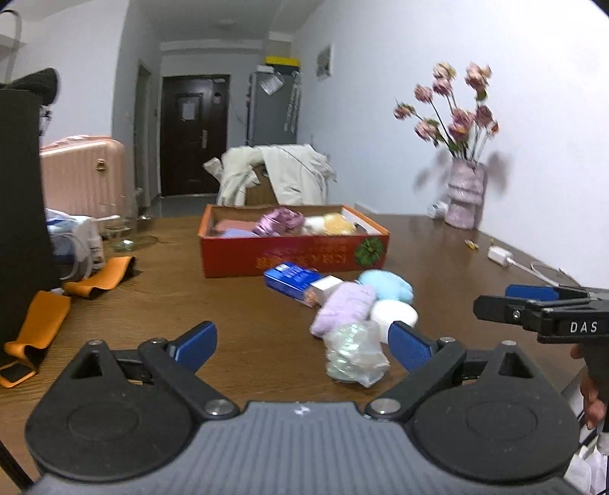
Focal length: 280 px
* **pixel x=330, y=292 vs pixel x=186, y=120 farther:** Pixel x=186, y=120
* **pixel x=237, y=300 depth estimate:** 0.390 metres
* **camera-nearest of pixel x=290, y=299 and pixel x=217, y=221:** Pixel x=290, y=299
